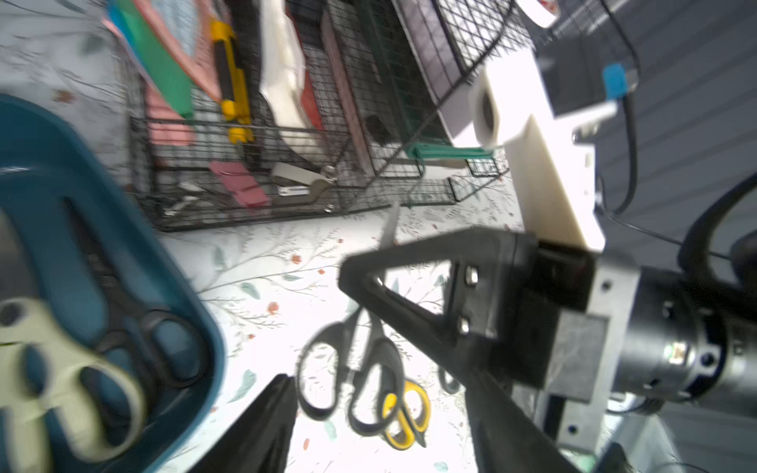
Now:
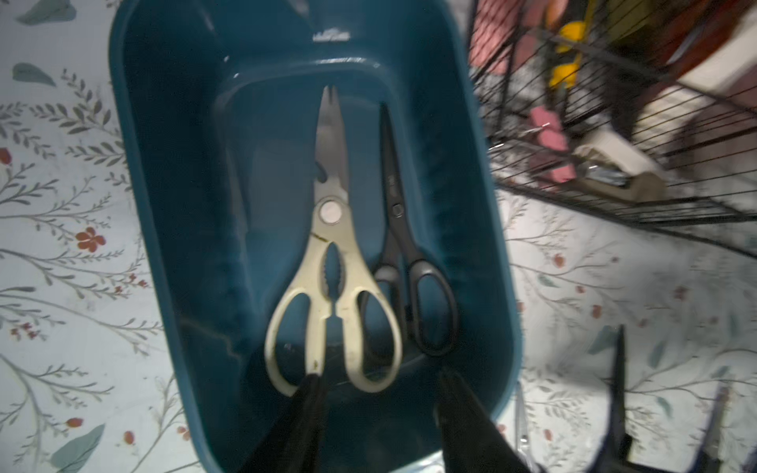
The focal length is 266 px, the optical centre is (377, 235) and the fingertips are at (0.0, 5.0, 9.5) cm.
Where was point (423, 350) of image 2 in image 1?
[177, 387]
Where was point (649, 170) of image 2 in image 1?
[318, 178]
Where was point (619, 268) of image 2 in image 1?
[346, 245]
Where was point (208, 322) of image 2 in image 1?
out of view
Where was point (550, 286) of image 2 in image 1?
[296, 279]
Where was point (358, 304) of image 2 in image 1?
[80, 381]
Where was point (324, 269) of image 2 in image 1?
[23, 370]
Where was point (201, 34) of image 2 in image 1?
out of view
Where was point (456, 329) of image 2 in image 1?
[203, 353]
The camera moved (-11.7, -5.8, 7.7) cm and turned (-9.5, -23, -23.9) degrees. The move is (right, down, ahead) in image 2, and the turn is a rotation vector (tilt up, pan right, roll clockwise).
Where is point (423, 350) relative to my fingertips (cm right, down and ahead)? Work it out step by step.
Same point in image 1: (177, 387)
Lens distortion: small
Corrected for the turn = (177, 387) rotated by (9.5, 23, 23.9) degrees = (290, 260)
Disparity in x = 290 - 423 = -133 px
Pixels from centre = 290 - 377 = -87 px
Depth = (focal length · move right - pixels from centre · move ahead) / disparity = (266 · (-11.7) - (-87) · 7.7) / (-133) = (-3112.2 - (-669.9)) / (-133) = -2442.3 / (-133) = 18.4 cm
Right of the camera ≈ 3.1 cm
Down from the camera ≈ 7.4 cm
From the fingertips = (right, down, depth) - fingertips = (3.1, 7.4, 18.4) - (0.0, 5.0, 9.5) = (3.1, 2.4, 8.9) cm
Between the fingers? no
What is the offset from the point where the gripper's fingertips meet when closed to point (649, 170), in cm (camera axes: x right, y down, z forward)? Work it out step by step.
Same point in image 1: (318, 178)
Lens distortion: small
Corrected for the turn = (318, 178) rotated by (9.5, 23, 23.9) degrees = (463, 132)
Disparity in x = 463 - 649 = -186 px
Pixels from centre = 463 - 377 = 86 px
Depth = (focal length · move right - pixels from centre · move ahead) / disparity = (266 · (-11.7) - 86 · 7.7) / (-186) = (-3112.2 - 662.2) / (-186) = -3774.4 / (-186) = 20.3 cm
Right of the camera ≈ 20.9 cm
Down from the camera ≈ -4.7 cm
From the fingertips = (right, down, depth) - fingertips = (20.9, -4.7, 20.3) - (0.0, 5.0, 9.5) = (20.9, -9.7, 10.8) cm
Between the fingers? no
